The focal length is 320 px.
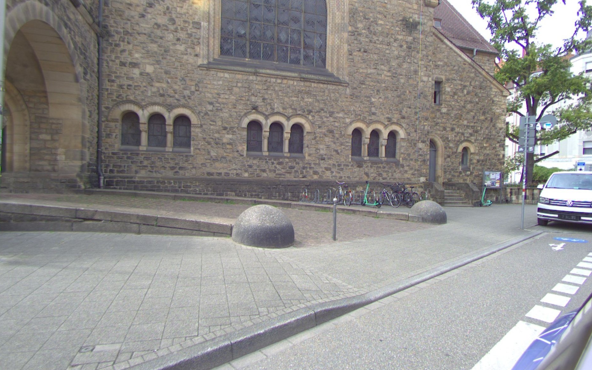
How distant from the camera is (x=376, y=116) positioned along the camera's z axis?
53.3 feet

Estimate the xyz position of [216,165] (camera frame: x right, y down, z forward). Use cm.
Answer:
(-356, -85, 1412)

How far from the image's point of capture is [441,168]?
61.6ft

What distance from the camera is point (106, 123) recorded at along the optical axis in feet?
42.1

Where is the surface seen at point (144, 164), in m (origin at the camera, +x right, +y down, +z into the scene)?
(-6.41, -0.85, 13.29)

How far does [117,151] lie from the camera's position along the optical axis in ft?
42.5

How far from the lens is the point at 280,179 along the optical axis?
583 inches

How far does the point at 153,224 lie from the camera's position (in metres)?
6.54

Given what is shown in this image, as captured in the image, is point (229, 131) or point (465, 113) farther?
point (465, 113)

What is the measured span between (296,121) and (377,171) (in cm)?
498

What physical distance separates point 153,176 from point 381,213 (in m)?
9.38

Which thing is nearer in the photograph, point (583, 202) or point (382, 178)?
point (583, 202)

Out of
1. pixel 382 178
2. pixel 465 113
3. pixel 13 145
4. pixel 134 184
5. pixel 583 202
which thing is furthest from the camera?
pixel 465 113

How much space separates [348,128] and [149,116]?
363 inches

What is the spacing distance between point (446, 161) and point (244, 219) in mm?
16096

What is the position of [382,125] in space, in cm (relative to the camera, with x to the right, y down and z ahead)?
(450, -297, 1635)

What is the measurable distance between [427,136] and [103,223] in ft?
51.5

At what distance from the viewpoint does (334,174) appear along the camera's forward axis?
15.7 metres

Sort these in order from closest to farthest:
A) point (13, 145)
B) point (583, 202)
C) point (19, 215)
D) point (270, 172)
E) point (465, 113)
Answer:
1. point (19, 215)
2. point (583, 202)
3. point (13, 145)
4. point (270, 172)
5. point (465, 113)

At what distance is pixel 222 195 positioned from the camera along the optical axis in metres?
12.5

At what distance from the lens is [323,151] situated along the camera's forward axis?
50.9 feet

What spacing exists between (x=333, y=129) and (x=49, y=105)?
11361mm

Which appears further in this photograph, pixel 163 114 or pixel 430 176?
pixel 430 176
